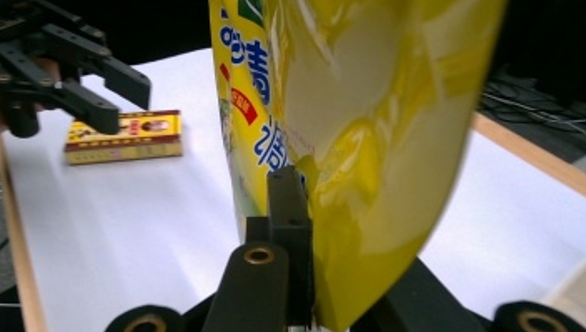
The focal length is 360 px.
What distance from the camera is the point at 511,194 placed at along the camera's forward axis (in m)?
0.406

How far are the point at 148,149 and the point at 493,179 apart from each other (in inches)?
15.17

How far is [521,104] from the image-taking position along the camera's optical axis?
1.906 meters

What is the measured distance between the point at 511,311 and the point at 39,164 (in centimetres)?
44.1

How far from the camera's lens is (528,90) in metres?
2.008

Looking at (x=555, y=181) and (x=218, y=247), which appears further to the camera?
(x=555, y=181)

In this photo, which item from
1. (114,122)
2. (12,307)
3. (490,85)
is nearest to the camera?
(114,122)

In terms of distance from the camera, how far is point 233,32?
130 millimetres

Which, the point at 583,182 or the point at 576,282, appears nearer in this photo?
the point at 576,282

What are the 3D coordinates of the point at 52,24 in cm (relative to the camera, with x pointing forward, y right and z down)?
(25.6, -17.8, -10.5)

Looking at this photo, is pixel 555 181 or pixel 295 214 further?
pixel 555 181

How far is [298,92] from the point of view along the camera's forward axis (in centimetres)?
8.7

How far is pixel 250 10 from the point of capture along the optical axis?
11.8 cm

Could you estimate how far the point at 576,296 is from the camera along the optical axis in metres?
0.302

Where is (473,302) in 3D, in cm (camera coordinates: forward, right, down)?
(30.6, 14.8, 11.3)

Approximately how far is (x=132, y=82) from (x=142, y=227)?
0.465 feet

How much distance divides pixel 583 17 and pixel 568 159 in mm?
693

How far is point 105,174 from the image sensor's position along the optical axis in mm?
370

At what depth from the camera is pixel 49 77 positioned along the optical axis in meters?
0.218

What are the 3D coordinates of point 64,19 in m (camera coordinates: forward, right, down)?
(0.260, -0.171, -0.110)

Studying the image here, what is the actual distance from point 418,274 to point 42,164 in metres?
0.425

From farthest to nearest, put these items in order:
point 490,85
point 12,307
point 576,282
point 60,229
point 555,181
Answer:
point 490,85
point 555,181
point 12,307
point 60,229
point 576,282

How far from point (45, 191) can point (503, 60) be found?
234.6 centimetres
